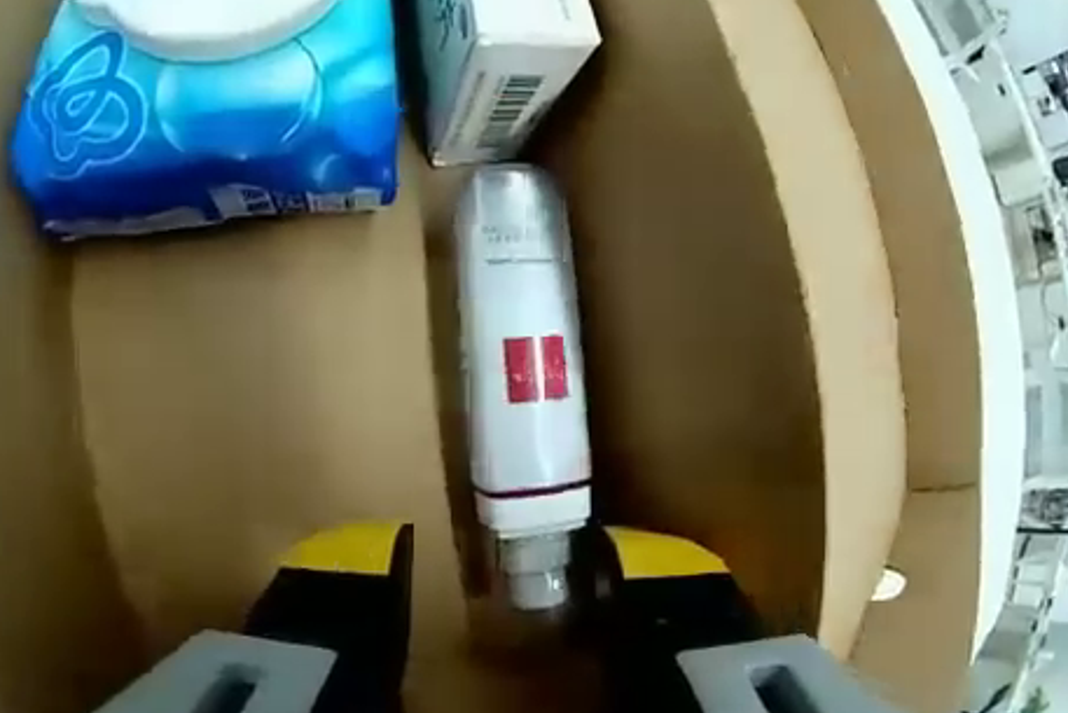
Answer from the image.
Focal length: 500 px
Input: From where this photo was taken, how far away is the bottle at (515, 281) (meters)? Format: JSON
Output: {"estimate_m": 0.116}
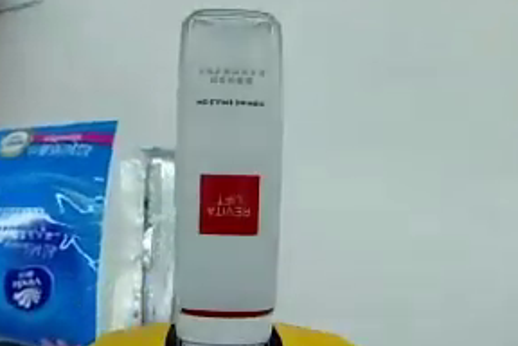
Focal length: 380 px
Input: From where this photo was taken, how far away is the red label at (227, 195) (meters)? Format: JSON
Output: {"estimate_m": 0.093}
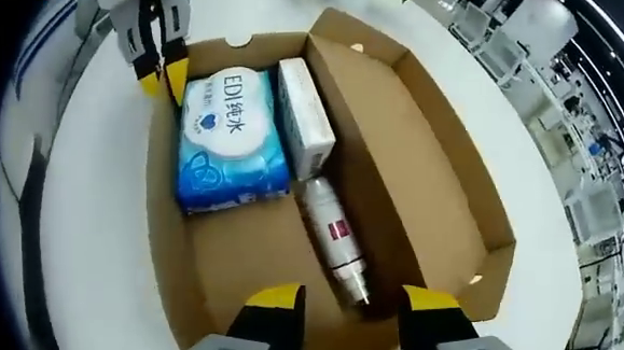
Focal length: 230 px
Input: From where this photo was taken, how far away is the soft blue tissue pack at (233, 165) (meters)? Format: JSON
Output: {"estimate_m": 0.160}
